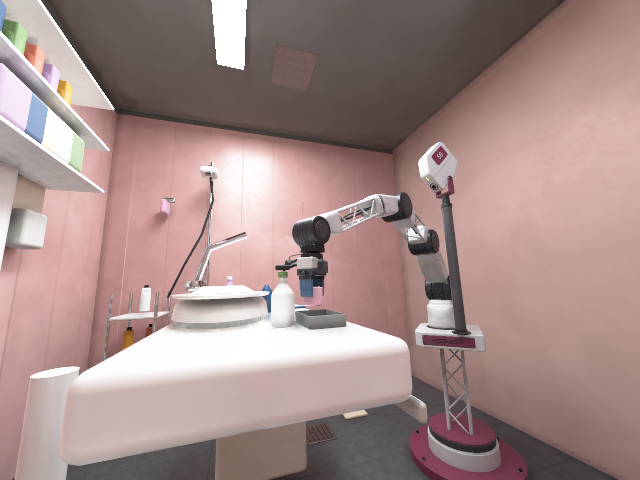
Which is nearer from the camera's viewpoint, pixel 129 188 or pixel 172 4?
pixel 172 4

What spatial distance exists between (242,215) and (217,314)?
1807 millimetres

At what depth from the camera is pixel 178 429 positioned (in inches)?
15.57

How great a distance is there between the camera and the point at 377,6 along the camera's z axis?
1.492 metres

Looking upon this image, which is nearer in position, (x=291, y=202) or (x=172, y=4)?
(x=172, y=4)

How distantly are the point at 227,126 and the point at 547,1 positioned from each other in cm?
248.6

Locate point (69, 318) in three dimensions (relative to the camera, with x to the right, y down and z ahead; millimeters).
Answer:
(-1643, 515, 1683)

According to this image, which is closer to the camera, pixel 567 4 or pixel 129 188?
pixel 567 4

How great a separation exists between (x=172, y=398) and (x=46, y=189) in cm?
176.9

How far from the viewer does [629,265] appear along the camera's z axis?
1.218 m

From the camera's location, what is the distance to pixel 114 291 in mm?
2029

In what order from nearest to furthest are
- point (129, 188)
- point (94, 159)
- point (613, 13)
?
1. point (613, 13)
2. point (94, 159)
3. point (129, 188)

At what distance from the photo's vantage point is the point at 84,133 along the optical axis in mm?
1339

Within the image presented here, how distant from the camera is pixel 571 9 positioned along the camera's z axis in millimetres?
1458

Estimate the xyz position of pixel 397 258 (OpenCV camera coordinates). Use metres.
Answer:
(0.869, 0.208, 2.879)

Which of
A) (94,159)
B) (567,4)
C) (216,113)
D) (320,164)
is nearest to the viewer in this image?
(567,4)

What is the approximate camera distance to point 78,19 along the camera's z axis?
151.4cm

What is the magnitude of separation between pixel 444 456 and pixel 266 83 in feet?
8.812

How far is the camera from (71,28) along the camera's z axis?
1.565 m

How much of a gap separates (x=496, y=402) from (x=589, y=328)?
2.776 ft

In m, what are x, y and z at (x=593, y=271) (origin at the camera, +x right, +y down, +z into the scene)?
(1.429, 0.165, 1.341)

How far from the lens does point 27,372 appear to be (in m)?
1.352

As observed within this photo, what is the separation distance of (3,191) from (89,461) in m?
1.361
